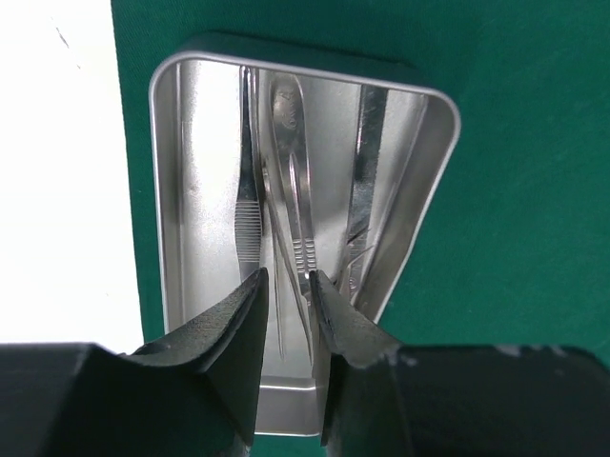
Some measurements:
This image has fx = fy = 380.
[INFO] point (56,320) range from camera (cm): 19.8
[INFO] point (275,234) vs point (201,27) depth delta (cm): 4.9
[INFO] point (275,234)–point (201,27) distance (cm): 8.5
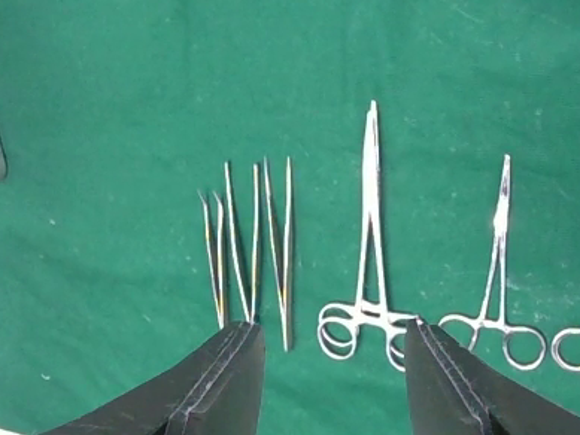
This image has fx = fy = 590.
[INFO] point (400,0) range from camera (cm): 29.8
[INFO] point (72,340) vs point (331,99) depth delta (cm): 16.2
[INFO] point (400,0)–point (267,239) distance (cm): 16.3
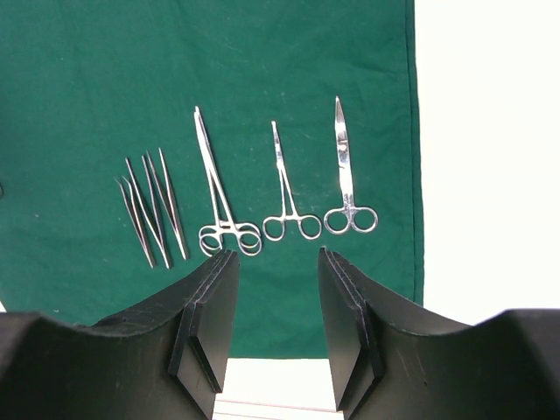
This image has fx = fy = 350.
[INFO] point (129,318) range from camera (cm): 7.3
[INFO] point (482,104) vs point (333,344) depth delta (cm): 16.7
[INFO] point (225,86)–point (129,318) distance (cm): 28.2
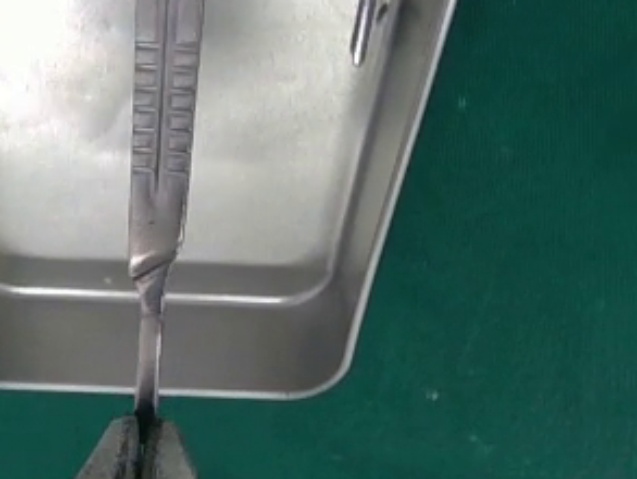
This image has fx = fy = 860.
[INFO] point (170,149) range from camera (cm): 13.5
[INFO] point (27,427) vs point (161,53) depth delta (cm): 10.4
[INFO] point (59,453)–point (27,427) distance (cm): 1.5
